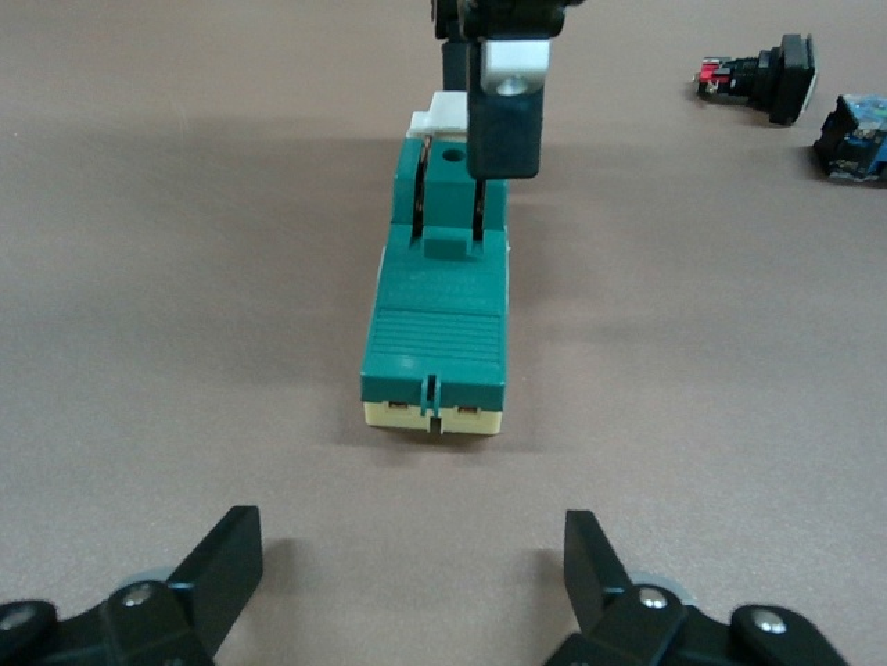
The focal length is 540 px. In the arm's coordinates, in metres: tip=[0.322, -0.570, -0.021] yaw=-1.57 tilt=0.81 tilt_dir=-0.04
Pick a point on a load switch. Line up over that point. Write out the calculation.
Load switch: pixel (433, 311)
Going straight down, the gripper lands at: (414, 542)
Error right in the image ~ 0.005 m
Error up in the image ~ 0.058 m
Image right, in the arm's axes = (cos(yaw), sin(yaw)) = (cos(-1.57), sin(-1.57)) = (0.001, -1.000)
Image up, in the arm's axes = (-sin(yaw), cos(yaw)) = (1.000, 0.001)
Move = error right * image right + error up * image up = 0.005 * (0.001, -1.000) + 0.058 * (1.000, 0.001) = (0.058, -0.005) m
Target = tip + move = (0.322, -0.570) + (0.058, -0.005) = (0.380, -0.575) m
Length of the move = sqrt(0.058**2 + (-0.005)**2) = 0.058 m
Lined up to begin with (within 0.02 m)? 0.058 >= 0.02, so no
